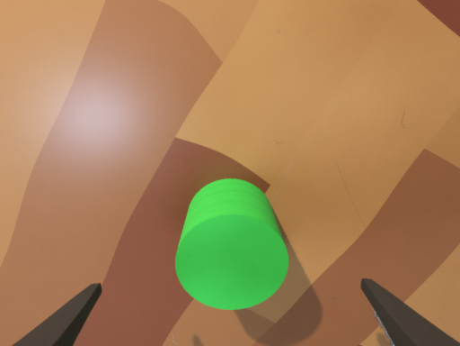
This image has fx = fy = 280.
Prompt: Measure how much further back the spot at [422, 157] is relative to the cylinder at pixel [231, 247]. Say it as you would aloud.
Response: three centimetres

Prompt: Can you tell if the spot at [127, 64] is more than 6 centimetres away from the camera?
Response: yes

Prompt: Seen from the camera, which is farther off, the spot at [350, 253] or the spot at [233, 24]?
Response: the spot at [350, 253]

Prompt: The spot at [68, 148] is how far from the camera? Say it as you would aloud.
Response: fourteen centimetres

Prompt: Is the spot at [386, 174] less than 7 centimetres out from the lens?
Response: no

